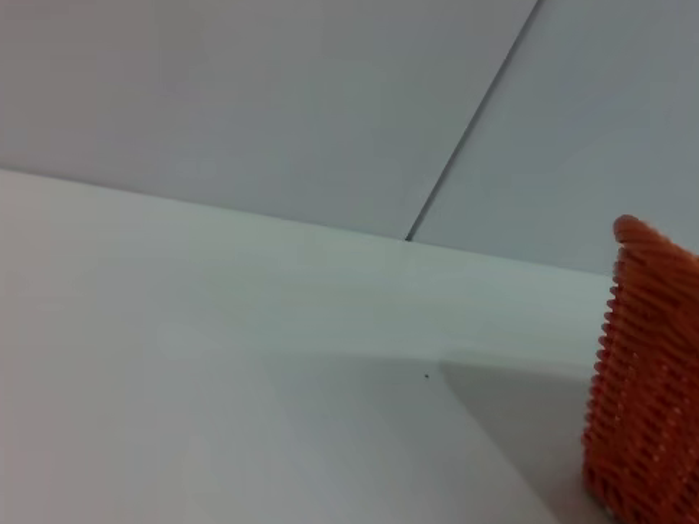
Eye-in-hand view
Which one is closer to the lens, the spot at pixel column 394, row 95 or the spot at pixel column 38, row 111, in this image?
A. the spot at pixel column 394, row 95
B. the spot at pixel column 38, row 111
B
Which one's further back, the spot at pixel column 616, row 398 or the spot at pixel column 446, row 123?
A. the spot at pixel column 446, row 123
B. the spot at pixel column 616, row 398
A
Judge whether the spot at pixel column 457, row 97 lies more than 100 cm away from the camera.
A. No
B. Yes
A
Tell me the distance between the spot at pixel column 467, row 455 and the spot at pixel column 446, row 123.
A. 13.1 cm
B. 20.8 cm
B
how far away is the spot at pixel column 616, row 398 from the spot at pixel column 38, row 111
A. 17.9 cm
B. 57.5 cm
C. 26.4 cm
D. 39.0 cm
C
